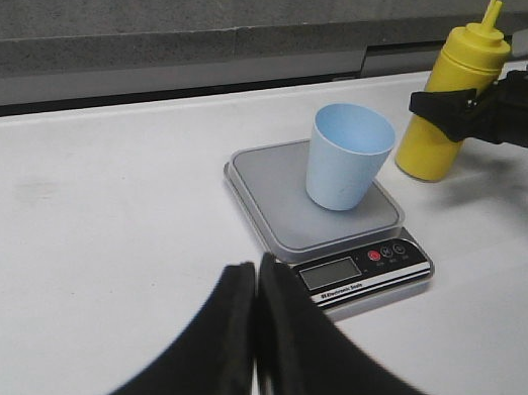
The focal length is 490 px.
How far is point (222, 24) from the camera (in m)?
0.607
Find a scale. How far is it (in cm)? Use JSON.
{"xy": [357, 260], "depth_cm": 45.8}
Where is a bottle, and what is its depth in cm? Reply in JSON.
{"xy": [471, 58], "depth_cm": 48.1}
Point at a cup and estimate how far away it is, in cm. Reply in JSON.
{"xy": [352, 137], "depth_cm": 47.8}
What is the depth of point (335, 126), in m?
0.473
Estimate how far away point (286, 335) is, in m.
0.086
